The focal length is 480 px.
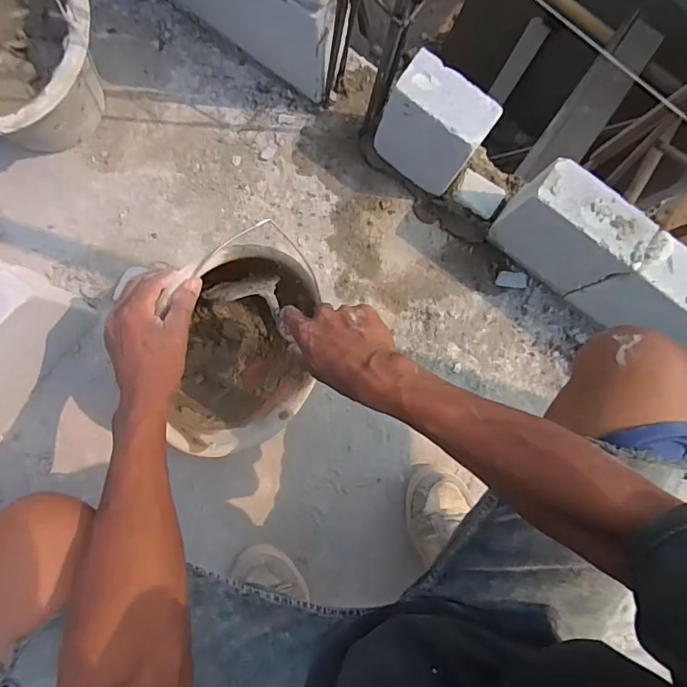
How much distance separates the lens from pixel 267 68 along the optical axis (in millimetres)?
769

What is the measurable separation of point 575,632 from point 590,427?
0.198m

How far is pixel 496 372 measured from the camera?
0.794 m

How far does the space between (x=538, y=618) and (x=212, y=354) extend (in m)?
0.494

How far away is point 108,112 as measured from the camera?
755mm

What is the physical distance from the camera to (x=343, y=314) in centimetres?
45.9

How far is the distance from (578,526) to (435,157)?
1.811 ft

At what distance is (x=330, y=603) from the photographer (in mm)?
704

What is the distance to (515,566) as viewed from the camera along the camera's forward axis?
0.467 metres

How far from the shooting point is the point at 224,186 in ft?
2.504

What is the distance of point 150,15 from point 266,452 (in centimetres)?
72.8

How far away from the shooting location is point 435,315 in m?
0.789

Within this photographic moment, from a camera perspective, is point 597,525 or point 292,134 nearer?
point 597,525

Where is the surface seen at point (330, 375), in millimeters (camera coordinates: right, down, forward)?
(-12, 30, 450)

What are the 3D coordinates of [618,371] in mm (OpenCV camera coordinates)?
(243, 24, 423)

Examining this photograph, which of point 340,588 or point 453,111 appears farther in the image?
point 340,588

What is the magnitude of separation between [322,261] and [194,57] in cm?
39.7

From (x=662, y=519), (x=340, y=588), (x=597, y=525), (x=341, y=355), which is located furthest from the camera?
(x=340, y=588)

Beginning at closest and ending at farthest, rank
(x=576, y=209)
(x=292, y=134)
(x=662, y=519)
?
(x=662, y=519) → (x=576, y=209) → (x=292, y=134)

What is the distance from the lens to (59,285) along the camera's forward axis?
0.721 meters

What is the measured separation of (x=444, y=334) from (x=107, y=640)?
616 millimetres

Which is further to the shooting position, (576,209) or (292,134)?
(292,134)

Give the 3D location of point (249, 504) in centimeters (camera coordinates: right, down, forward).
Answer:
(-14.0, 24.1, 71.5)
